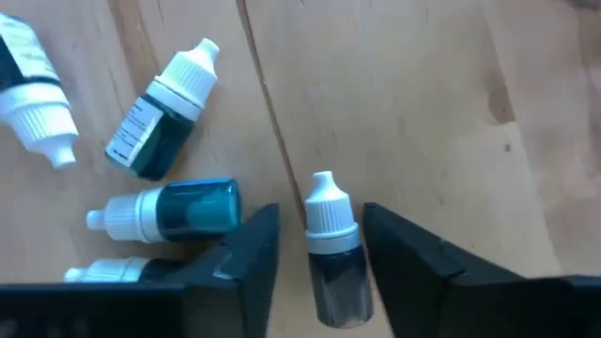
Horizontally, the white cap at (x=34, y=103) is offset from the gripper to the left.
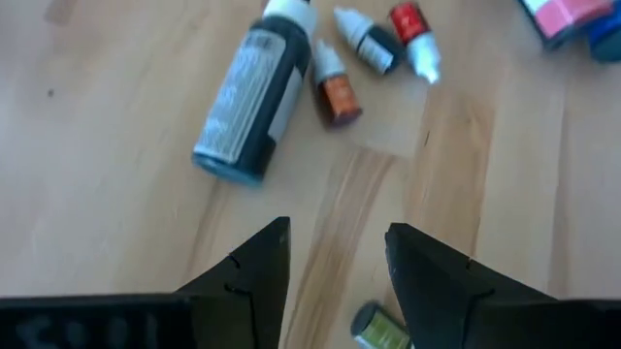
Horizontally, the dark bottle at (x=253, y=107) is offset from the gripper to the left.
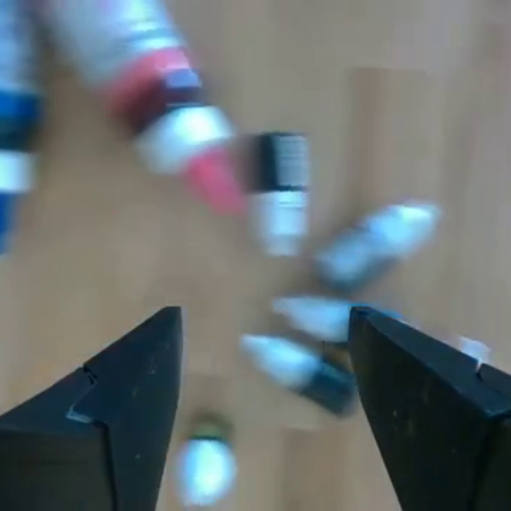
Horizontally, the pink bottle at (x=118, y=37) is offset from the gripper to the left.
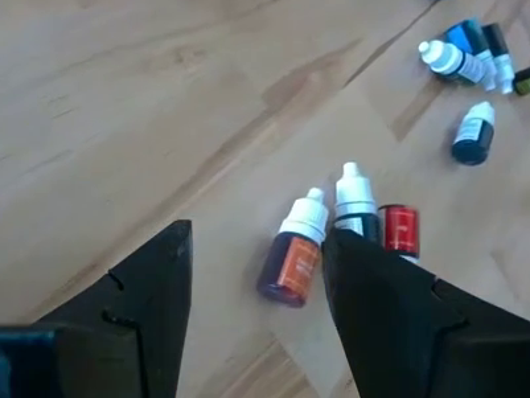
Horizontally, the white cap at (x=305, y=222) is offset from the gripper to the right.
